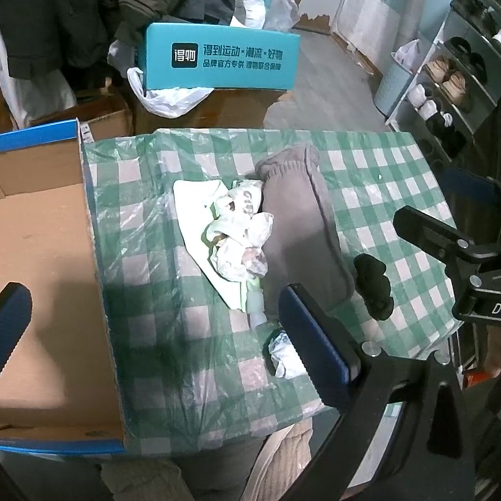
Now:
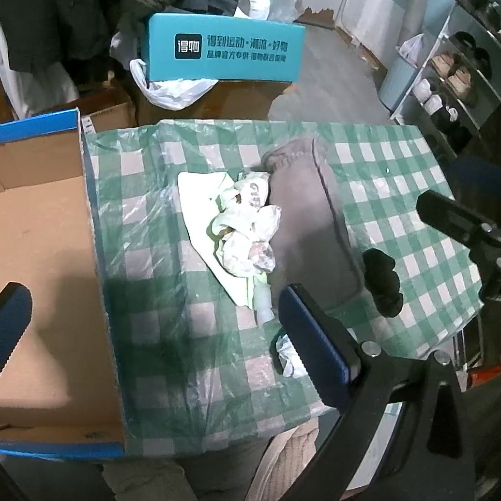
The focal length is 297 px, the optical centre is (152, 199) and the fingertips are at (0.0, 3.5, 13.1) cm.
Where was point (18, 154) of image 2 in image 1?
[20, 162]
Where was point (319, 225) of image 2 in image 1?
[310, 232]
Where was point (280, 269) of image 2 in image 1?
[272, 274]
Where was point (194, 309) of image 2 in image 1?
[189, 312]
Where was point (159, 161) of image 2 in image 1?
[156, 170]
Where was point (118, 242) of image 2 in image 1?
[116, 248]
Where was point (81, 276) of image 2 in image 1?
[81, 280]
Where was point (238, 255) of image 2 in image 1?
[232, 260]
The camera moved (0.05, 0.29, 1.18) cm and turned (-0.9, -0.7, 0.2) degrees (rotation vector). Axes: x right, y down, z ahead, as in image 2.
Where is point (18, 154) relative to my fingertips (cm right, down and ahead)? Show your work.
In image 1: (20, 162)
Lens distortion: too large to triangulate
Depth ≈ 31.5 cm
Right of the camera ≈ -15.5 cm
Down from the camera ≈ -5.1 cm
From the fingertips = (right, down, depth) - fingertips = (-15.5, -5.1, 31.5) - (0.0, 3.5, 13.1) = (-15.5, -8.6, 18.4) cm
Would closing now pinch that exact spot? no
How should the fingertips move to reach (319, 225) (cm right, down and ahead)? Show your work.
In image 1: (310, 232)
Lens distortion: too large to triangulate
Depth ≈ 28.5 cm
Right of the camera ≈ 18.0 cm
Down from the camera ≈ 2.9 cm
From the fingertips = (right, down, depth) - fingertips = (18.0, 2.9, 28.5) - (0.0, 3.5, 13.1) = (18.0, -0.6, 15.4) cm
Would closing now pinch that exact spot? no
